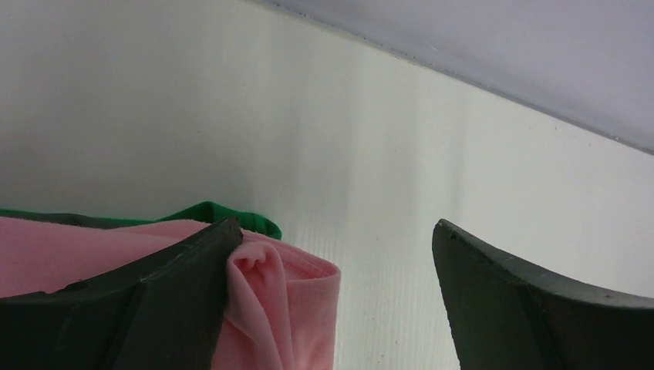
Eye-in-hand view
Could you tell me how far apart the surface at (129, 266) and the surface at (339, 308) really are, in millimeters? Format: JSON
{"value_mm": 149}
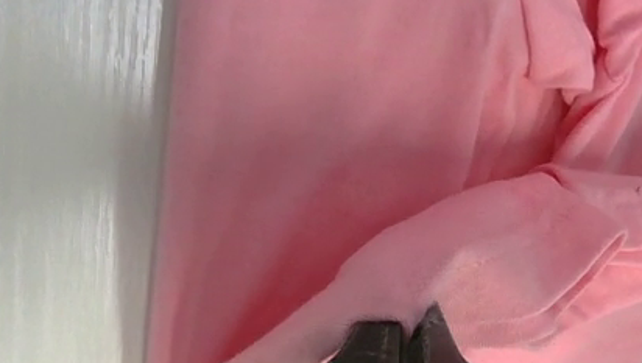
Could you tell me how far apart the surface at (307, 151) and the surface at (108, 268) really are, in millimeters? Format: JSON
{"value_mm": 54}
